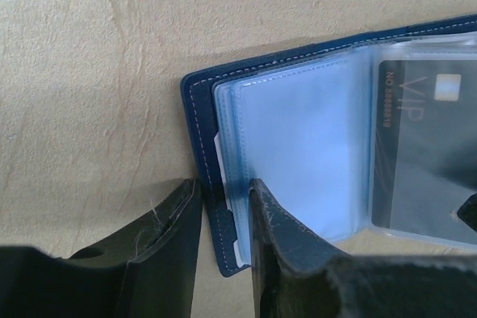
<question>Swiping the thin credit card at (452, 108) toward the gripper: right or left, from the camera's view?</question>
<answer>left</answer>
<question>Is it false that the thin credit card at (452, 108) sits left of the photo's centre?</question>
<answer>yes</answer>
